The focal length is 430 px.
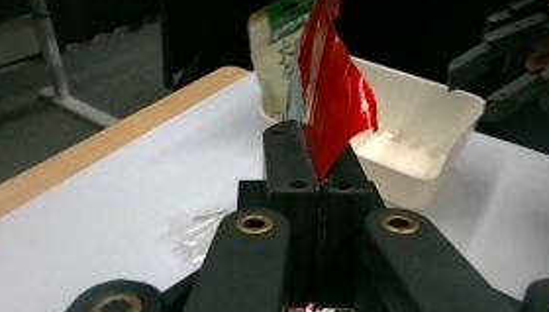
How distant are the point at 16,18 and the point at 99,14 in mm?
829

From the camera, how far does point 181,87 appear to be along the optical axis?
1.737 meters

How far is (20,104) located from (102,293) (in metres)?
2.181

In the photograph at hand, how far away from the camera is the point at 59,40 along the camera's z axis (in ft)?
7.695

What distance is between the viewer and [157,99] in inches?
78.44

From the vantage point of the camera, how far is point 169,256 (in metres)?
0.390

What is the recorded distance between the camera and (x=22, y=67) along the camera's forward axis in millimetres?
2220

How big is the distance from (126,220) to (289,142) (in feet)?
1.160

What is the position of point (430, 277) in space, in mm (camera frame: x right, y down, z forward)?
(23, 18, 63)

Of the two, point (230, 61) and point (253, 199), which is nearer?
point (253, 199)

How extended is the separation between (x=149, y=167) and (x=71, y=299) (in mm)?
187

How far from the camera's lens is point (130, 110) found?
1.891m

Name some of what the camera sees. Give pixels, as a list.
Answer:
- red packet (334, 97)

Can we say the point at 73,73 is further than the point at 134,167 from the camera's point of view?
Yes

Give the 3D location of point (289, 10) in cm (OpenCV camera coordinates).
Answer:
(1.6, -16.0, 48.0)

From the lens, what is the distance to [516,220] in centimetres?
45.9

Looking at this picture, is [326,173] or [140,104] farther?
[140,104]

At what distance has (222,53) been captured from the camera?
157.5 centimetres
